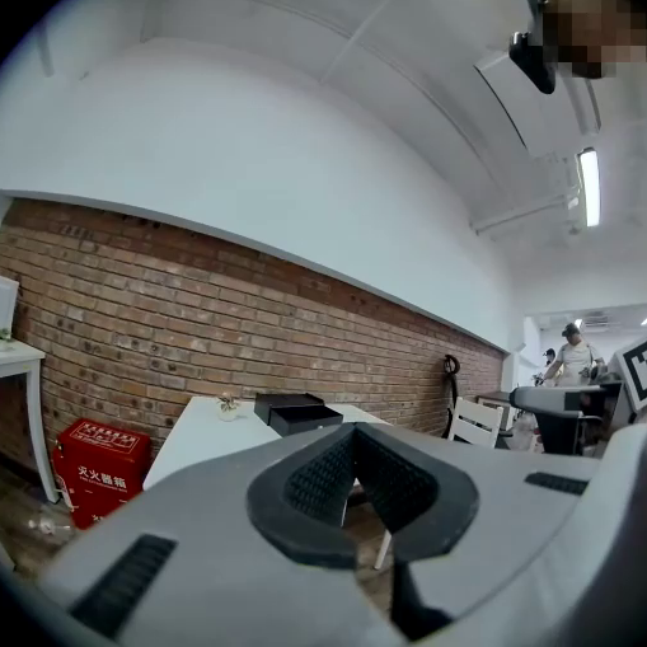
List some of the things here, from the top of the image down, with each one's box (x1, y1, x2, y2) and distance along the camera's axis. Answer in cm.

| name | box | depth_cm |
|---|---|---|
| small green plant | [219, 393, 239, 412] | 52.9 |
| white chair | [374, 398, 503, 569] | 107.8 |

